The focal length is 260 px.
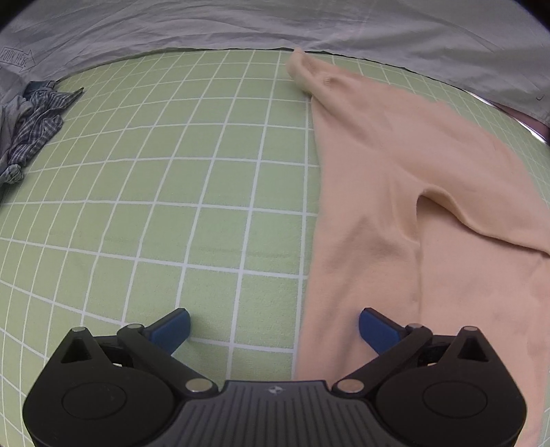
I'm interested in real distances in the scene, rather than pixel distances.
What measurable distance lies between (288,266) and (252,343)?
0.178ft

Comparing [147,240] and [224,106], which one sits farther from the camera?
[224,106]

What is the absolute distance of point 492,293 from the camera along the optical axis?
0.15 m

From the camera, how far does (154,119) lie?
0.23m

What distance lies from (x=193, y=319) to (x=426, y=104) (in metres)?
0.36

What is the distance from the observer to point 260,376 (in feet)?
0.46

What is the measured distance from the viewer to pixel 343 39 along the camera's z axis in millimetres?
280

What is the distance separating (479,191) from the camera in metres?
0.17

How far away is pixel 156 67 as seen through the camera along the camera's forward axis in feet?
0.91

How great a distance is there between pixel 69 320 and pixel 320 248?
19.0 centimetres

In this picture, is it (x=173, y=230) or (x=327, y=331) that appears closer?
(x=327, y=331)

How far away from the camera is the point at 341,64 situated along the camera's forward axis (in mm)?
282

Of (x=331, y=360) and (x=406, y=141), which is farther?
(x=406, y=141)

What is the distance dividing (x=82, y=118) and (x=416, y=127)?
416mm

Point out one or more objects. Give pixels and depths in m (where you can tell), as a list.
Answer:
- peach long-sleeved garment (395, 206): 0.151 m
- grey shirt (10, 109)
- green grid mat (171, 171): 0.196 m

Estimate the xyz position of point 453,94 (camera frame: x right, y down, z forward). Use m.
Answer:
(0.294, -0.259, 0.285)

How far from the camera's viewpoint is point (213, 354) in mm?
144

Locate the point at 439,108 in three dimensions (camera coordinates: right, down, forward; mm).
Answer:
(226, -197, 257)
